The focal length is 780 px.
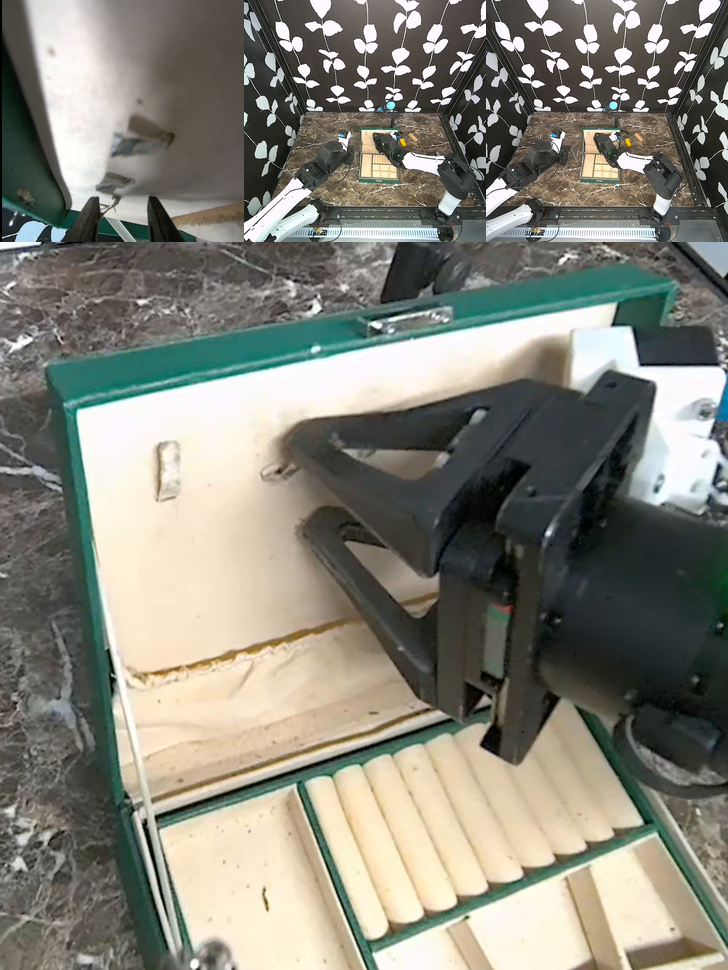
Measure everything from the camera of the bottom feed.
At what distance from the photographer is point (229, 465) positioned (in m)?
0.257

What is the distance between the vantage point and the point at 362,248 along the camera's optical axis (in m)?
0.640

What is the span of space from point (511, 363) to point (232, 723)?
0.171 m

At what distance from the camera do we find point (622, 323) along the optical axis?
0.301 metres

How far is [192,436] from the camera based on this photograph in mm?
241

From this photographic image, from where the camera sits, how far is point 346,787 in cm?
34.0

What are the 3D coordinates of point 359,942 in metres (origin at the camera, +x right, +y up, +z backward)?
(-0.005, -0.118, -0.304)

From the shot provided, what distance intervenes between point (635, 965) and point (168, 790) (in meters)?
0.204

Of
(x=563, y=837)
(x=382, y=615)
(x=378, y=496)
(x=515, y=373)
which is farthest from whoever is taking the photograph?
(x=563, y=837)

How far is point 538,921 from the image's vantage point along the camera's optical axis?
34.8 cm

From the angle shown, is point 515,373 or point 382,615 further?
point 515,373

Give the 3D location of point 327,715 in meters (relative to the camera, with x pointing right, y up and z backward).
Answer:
(-0.020, -0.045, -0.352)

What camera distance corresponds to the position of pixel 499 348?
11.01 inches

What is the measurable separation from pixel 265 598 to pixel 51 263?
1.205 ft

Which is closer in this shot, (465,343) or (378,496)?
(378,496)

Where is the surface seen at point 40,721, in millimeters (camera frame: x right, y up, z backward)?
(-161, -54, -366)

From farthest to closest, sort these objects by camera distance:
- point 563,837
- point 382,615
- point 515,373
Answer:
point 563,837, point 515,373, point 382,615

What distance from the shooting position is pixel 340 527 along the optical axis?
11.00 inches

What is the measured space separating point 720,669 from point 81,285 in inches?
19.24

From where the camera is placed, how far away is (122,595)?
27.3cm

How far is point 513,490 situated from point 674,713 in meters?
0.064

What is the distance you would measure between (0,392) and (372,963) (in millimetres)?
374
